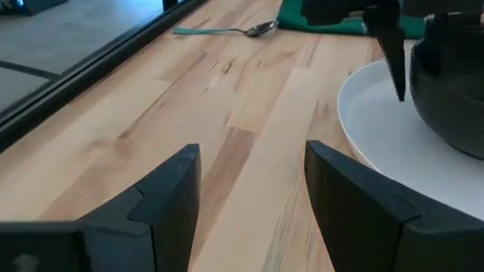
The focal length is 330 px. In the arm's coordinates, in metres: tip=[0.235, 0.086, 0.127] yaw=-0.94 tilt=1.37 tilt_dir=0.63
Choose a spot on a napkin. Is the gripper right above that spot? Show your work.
Napkin: at (339, 18)
Spot straight below the gripper: below the image
Error right in the image: about 0.091 m
Error up in the image: about 0.192 m
Image right, in the arm's axes = (cos(yaw), sin(yaw)) = (cos(-0.94), sin(-0.94)) = (0.590, -0.808)
Image up, in the arm's axes = (-sin(yaw), cos(yaw)) = (0.808, 0.590)
Move = error right * image right + error up * image up = 0.091 * (0.590, -0.808) + 0.192 * (0.808, 0.590) = (0.209, 0.040) m
New position = tip + move = (0.235, 0.086) + (0.209, 0.040) = (0.444, 0.126) m
Distance to move = sqrt(0.209^2 + 0.040^2) = 0.213 m
Lined up (within 0.02 m)? 0.213 >= 0.02, so no
